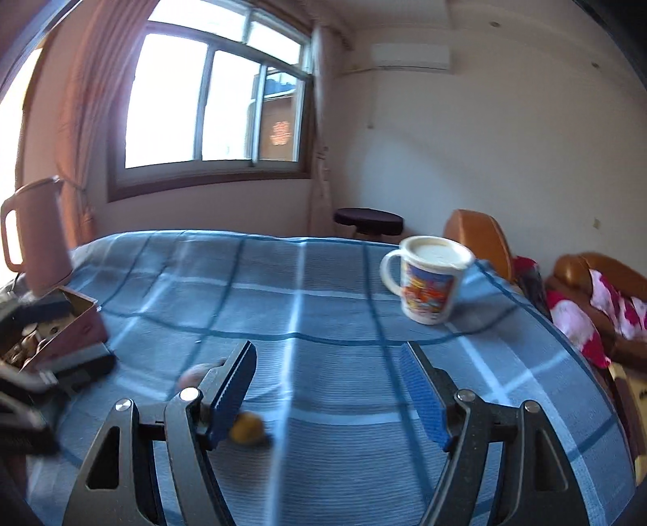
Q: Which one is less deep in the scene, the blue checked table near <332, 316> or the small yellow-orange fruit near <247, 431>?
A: The small yellow-orange fruit
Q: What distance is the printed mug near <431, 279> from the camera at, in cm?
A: 27.5 centimetres
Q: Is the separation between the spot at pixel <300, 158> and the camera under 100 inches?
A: Yes
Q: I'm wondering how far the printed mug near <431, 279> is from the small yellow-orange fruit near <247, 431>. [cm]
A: 24.6 centimetres
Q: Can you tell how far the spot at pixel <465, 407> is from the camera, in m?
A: 0.064 metres
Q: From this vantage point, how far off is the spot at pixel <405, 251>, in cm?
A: 29.5 centimetres
